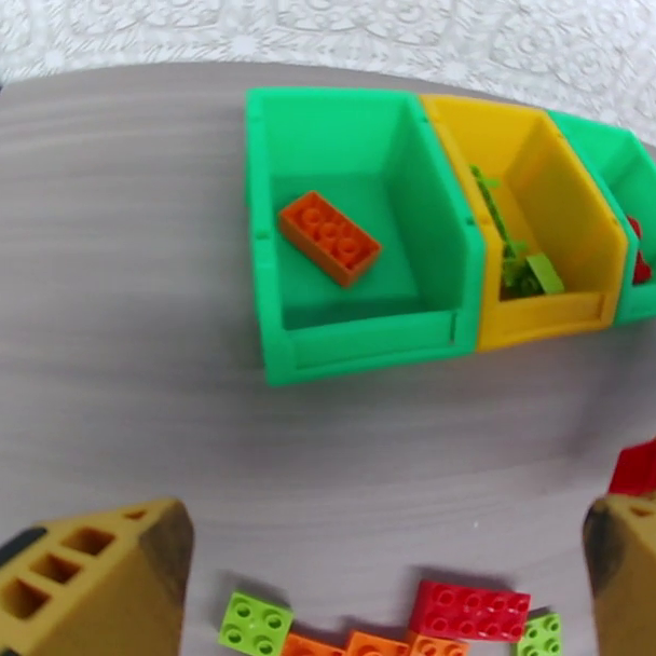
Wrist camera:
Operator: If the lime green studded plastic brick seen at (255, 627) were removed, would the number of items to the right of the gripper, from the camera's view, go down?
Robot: no
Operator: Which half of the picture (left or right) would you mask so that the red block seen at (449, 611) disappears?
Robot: right
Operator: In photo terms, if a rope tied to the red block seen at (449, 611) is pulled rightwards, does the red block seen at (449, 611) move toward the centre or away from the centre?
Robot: away from the centre
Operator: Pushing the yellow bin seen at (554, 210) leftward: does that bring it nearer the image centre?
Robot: yes
